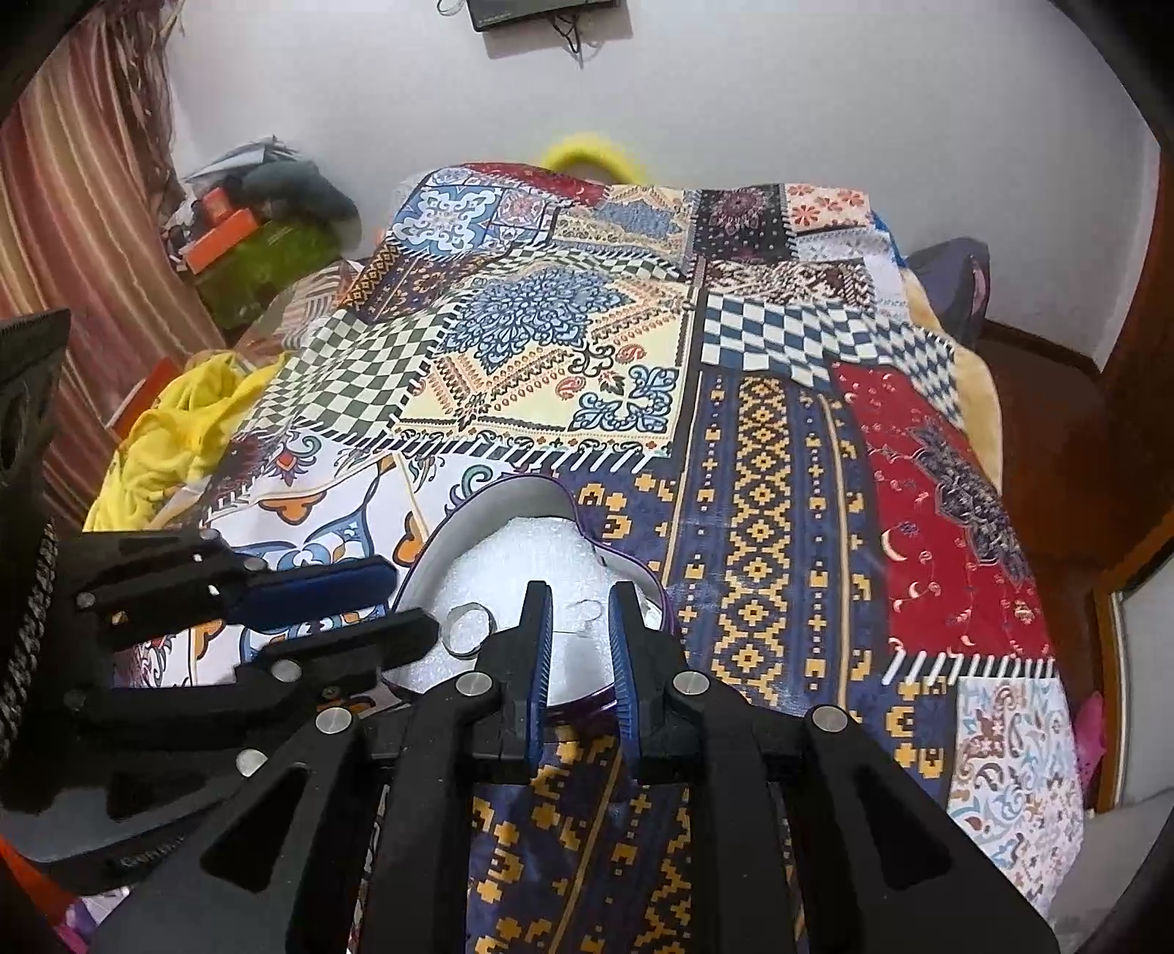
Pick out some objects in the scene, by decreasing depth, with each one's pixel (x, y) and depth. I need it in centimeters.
- patchwork bedspread: [737, 393], 22.8 cm
- white foam sheet: [495, 574], 16.9 cm

